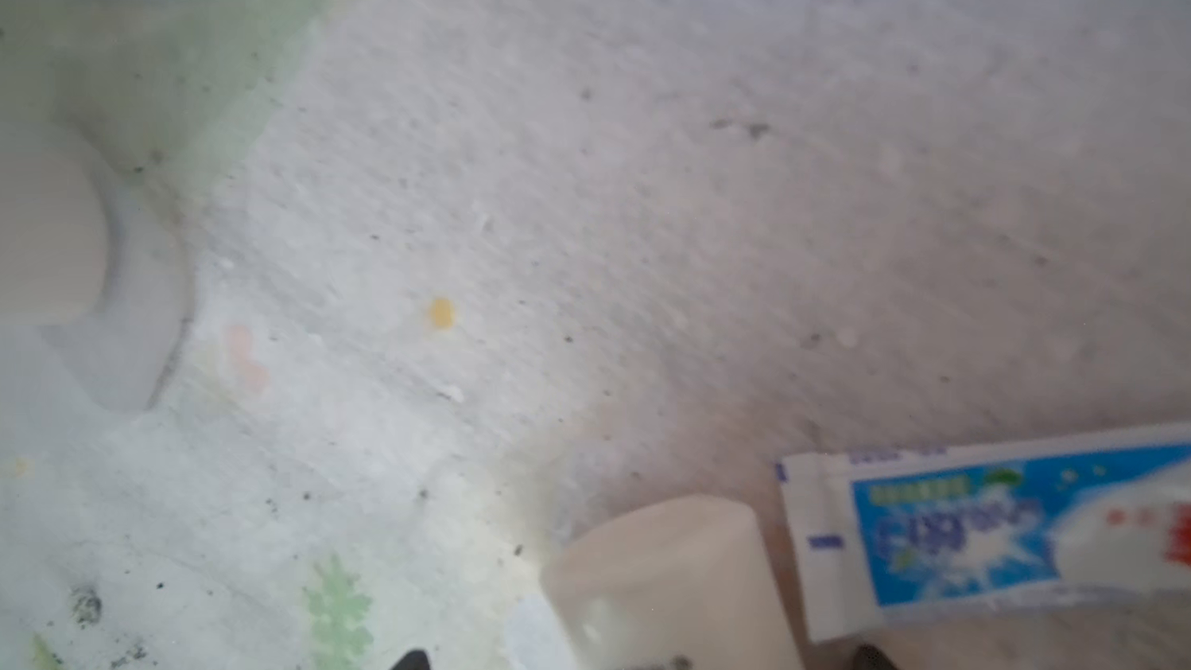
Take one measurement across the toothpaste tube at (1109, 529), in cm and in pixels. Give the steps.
True size ≈ 2.6 cm
Edge pixels: (1097, 432), (1118, 599)
Apparent size = √((1118 − 1097)² + (599 − 432)²) = 168 px
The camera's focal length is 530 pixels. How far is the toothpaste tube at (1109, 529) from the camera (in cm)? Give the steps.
Distance from the camera = focal length × true size / apparent size = 530 × 2.6 / 168 = 8.2 cm
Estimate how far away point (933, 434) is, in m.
0.090
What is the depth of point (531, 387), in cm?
11.2
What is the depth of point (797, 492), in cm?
9.4
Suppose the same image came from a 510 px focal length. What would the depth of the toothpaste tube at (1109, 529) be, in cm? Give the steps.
Distance from the camera = focal length × true size / apparent size = 510 × 2.6 / 168 = 7.9 cm
